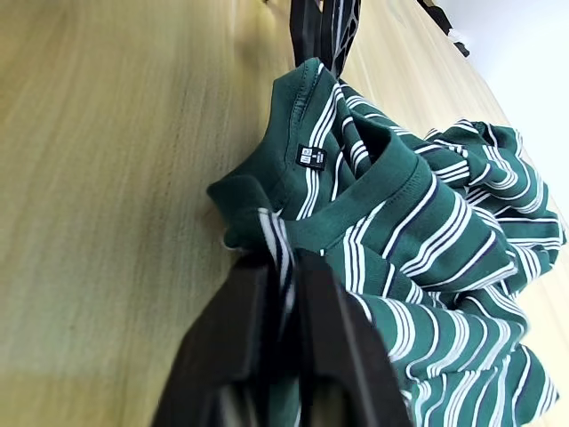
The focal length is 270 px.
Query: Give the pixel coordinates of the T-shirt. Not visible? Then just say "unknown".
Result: 418,231
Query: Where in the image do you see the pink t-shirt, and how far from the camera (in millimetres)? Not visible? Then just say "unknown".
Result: unknown
